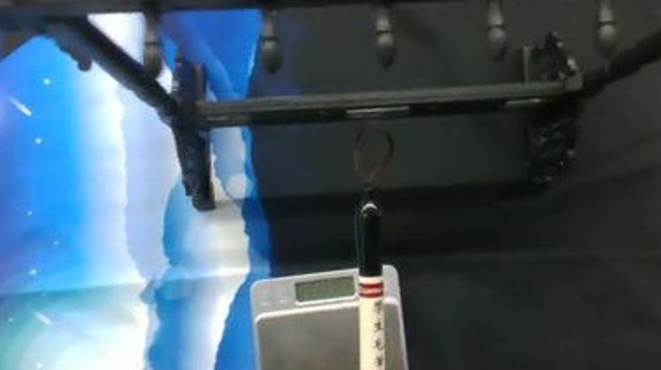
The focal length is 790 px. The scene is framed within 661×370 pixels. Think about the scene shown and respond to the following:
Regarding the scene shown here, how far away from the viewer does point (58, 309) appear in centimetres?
57.6

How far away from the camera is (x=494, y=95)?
18.24 inches

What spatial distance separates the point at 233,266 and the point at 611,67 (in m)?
0.30

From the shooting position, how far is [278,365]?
1.833 feet

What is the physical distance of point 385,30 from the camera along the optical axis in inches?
9.37

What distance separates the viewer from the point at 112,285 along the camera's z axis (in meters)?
0.58

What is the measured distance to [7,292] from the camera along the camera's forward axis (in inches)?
22.73

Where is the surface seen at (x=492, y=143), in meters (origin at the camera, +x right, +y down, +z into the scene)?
(0.121, -0.031, 0.584)

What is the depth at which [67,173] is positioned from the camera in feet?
1.92

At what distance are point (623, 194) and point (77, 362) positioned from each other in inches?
16.33

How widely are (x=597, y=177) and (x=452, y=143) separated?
11.3 centimetres

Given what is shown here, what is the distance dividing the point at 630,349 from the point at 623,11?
0.26 metres

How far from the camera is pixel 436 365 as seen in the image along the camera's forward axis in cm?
57.2

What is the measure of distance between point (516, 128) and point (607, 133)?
0.229ft

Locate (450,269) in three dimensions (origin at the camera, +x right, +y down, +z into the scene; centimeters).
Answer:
(8.8, 6.3, 57.7)

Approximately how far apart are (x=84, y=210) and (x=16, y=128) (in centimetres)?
7.7

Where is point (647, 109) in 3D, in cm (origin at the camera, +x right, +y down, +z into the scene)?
(24.1, -5.8, 58.6)

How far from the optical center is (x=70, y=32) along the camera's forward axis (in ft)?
0.89
